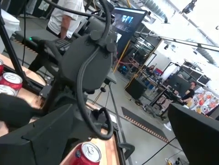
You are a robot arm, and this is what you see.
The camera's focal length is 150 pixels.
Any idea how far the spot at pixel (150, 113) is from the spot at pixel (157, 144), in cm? I get 156.4 centimeters.
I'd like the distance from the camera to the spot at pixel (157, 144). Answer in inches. Approximately 122.5 inches.
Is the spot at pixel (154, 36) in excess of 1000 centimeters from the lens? no
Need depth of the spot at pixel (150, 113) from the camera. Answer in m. It's roughly 4.616 meters from the lens.
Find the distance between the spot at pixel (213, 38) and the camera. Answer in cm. 411.7 centimeters from the camera.
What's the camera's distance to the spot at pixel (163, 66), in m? Its depth is about 5.213 meters.
